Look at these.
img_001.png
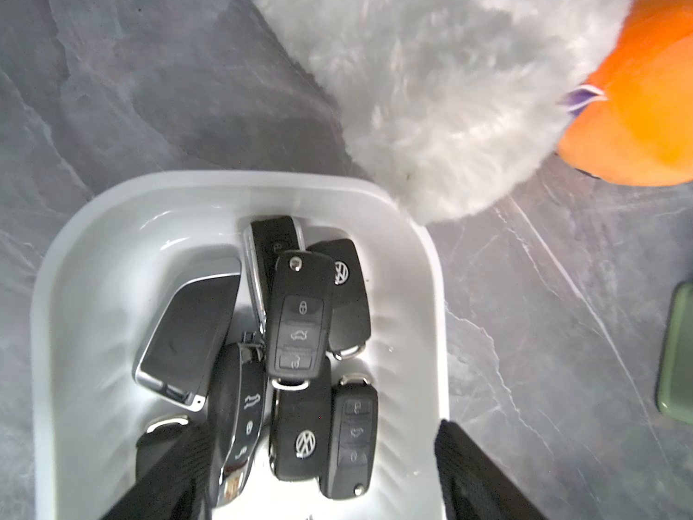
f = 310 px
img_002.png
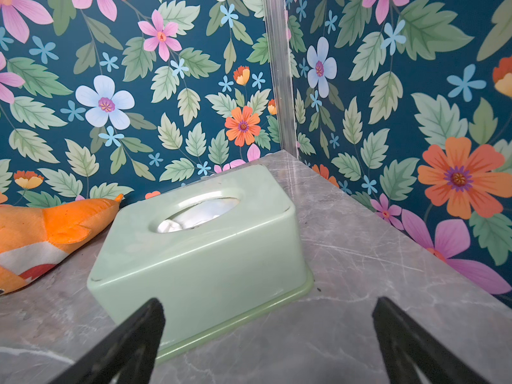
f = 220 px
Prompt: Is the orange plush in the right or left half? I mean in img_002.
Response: Left

